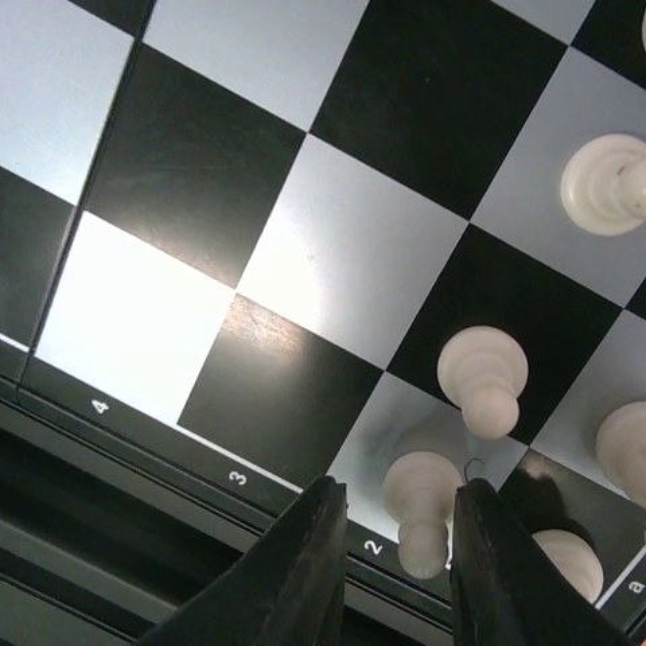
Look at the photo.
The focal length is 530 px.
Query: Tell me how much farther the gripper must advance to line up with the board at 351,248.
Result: About 1.9 centimeters along the axis.
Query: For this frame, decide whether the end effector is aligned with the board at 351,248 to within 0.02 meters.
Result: no
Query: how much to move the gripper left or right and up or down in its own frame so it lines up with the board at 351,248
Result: It's 1.0 centimeters to the left and 4.3 centimeters up.
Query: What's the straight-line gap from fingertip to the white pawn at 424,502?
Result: Approximately 0.4 centimeters.
